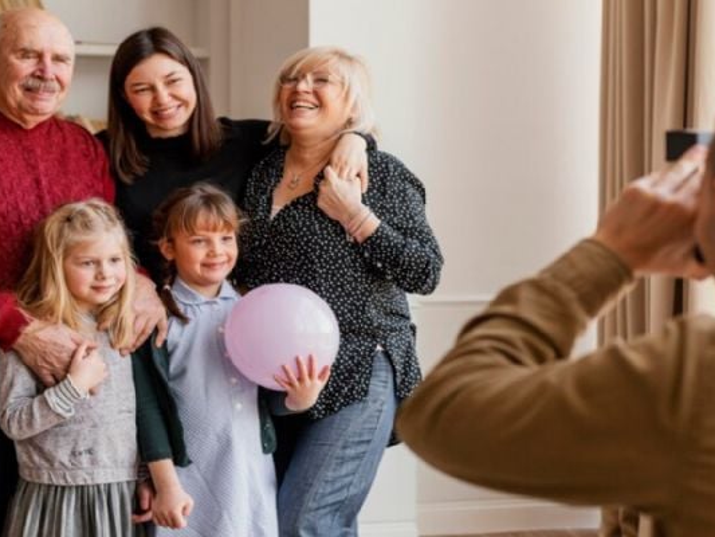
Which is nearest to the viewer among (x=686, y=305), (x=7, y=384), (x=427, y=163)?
(x=7, y=384)

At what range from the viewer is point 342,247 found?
118 inches

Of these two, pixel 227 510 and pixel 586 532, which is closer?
pixel 227 510

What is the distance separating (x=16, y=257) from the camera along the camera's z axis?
282 centimetres

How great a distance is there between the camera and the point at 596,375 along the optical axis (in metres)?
1.03

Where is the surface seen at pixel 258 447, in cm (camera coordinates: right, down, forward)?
(-21, 38, 294)

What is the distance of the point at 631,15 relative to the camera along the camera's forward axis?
4.40 metres

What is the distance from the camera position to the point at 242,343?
9.25 ft

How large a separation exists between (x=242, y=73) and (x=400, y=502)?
1713 millimetres

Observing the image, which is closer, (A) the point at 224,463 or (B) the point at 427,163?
(A) the point at 224,463

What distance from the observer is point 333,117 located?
3078 mm

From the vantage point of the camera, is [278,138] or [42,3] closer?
[278,138]

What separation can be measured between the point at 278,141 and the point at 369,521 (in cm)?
193

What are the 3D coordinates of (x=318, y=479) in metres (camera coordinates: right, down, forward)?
(-0.08, 0.45, 2.96)

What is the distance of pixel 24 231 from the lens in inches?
111

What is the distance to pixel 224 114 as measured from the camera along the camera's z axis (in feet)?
17.6

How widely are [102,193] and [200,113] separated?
270 mm

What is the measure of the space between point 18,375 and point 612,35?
2609mm

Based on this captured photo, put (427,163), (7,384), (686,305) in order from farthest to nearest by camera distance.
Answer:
(427,163)
(686,305)
(7,384)

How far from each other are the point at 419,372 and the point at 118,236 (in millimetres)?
756

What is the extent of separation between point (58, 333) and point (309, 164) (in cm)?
67

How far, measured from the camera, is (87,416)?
279 centimetres

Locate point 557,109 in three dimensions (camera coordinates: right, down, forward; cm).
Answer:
(74, -59, 515)
